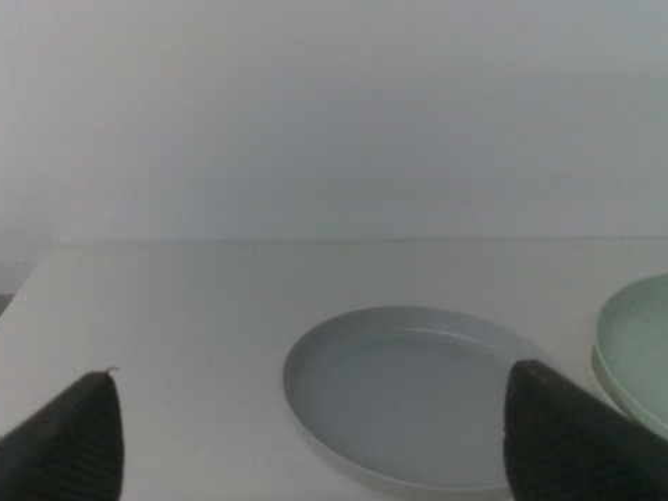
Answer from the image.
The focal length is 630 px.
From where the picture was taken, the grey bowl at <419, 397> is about 41 centimetres away.
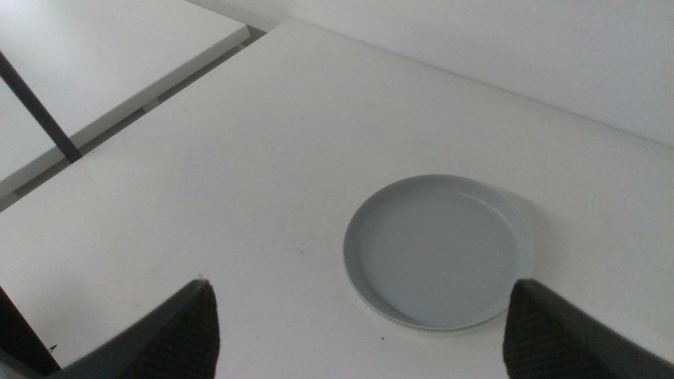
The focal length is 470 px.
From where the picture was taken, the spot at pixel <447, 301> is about 45 centimetres away.
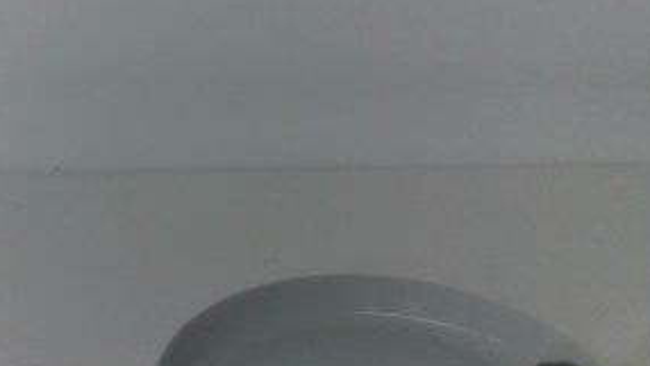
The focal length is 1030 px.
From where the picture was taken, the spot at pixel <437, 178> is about 65 centimetres away.
